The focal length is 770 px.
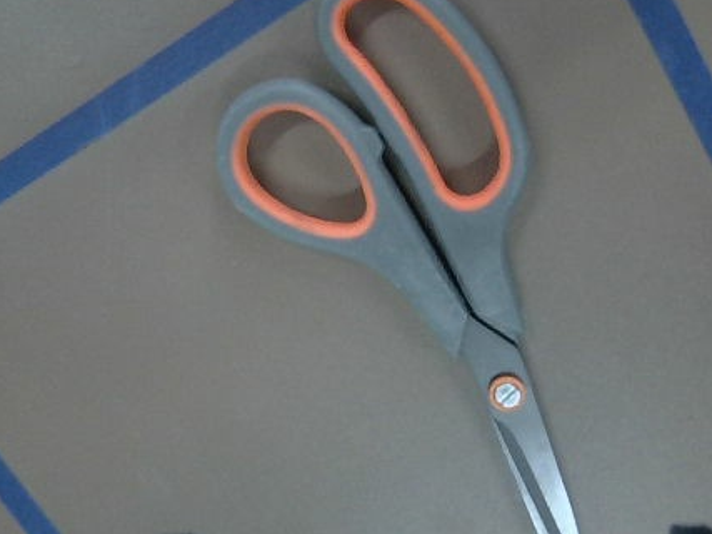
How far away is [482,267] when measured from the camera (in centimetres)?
20.9

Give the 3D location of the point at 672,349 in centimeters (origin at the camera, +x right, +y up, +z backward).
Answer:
(9.1, -2.4, -22.0)

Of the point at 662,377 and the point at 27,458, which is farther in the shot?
the point at 27,458

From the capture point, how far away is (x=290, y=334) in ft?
0.755

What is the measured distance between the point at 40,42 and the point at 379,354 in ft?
0.422

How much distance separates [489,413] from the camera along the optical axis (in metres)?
0.231

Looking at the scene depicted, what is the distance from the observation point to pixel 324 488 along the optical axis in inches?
9.56

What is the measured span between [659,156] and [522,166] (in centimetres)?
3.9

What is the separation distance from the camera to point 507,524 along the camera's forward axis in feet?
0.789

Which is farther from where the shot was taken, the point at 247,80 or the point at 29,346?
the point at 29,346

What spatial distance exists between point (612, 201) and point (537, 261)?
0.085ft

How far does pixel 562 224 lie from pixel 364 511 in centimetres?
10.9

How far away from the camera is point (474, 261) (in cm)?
20.9

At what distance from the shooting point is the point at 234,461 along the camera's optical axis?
0.243 m

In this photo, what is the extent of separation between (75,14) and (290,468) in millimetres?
146

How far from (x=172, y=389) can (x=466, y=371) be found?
90 mm

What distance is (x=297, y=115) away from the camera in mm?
212

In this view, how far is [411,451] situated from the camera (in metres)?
0.237

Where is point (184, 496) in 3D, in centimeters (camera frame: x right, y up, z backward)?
(-5.5, -7.3, -24.8)

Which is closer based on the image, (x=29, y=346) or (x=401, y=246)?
(x=401, y=246)

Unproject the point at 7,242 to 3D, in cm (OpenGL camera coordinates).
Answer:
(-10.3, 0.7, -23.0)
